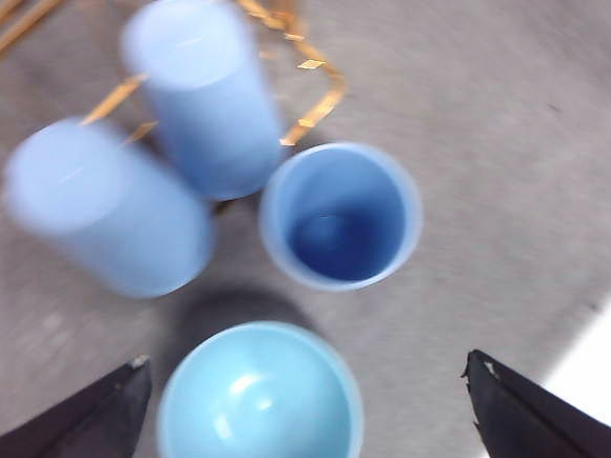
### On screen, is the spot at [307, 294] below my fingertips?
no

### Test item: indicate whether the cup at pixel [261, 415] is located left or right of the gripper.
left

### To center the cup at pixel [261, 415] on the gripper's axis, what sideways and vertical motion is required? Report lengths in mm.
34 left, 147 down

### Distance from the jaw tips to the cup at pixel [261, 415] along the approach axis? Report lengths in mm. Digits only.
162

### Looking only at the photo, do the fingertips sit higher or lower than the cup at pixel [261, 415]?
higher

